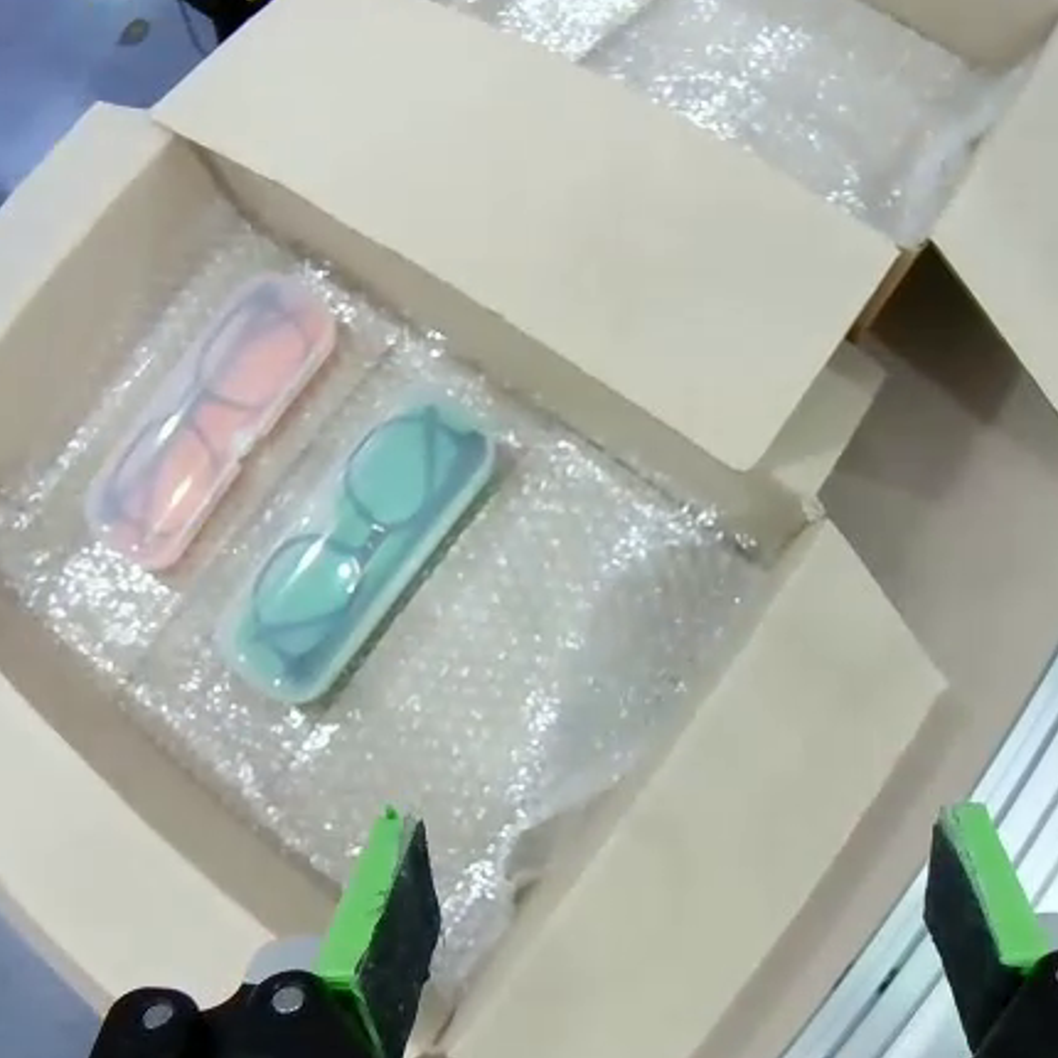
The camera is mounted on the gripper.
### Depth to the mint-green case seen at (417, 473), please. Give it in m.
0.394m.

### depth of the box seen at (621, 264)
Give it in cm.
35.5cm.

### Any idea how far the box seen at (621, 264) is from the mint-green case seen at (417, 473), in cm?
13.1cm.

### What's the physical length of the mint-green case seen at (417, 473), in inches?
6.3in.

